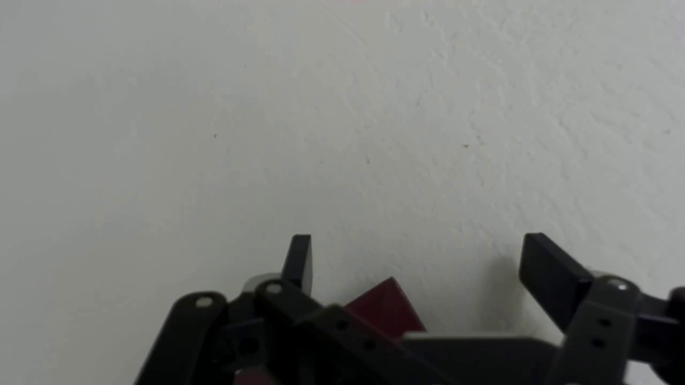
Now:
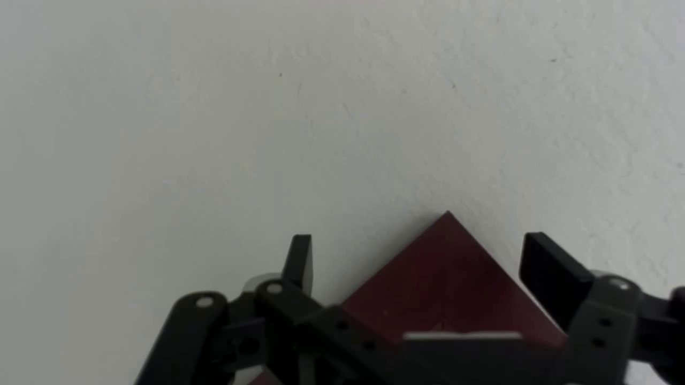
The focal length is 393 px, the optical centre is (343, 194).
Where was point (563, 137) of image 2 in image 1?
[468, 223]
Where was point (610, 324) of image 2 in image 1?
on the gripper
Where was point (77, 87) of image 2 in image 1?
[49, 131]
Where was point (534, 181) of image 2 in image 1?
[433, 266]
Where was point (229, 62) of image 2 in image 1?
[176, 120]
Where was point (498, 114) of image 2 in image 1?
[406, 192]
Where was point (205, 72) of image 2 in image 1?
[154, 127]
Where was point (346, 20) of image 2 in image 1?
[282, 91]
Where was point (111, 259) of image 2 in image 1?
[27, 293]
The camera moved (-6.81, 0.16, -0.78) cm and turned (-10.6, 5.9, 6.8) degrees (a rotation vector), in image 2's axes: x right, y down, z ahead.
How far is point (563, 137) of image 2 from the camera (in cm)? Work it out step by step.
Same point in image 1: (468, 223)
Lens distortion: small
Corrected for the turn = (468, 223) rotated by (10.6, -5.9, -6.8) degrees = (424, 138)
Parallax in x = 424 - 563 = -139 px
Pixels from centre = 424 - 343 = 81 px
Depth = (focal length · move right - pixels from centre · move ahead) / parallax = (393 · (-6.81) - 81 · (-0.78)) / (-139) = (-2676.33 - (-63.18)) / (-139) = -2613.15 / (-139) = 18.8 cm
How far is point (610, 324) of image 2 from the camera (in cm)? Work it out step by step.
Same point in image 1: it moves with the camera, so can't triangulate
Estimated depth ≈ 9.1 cm
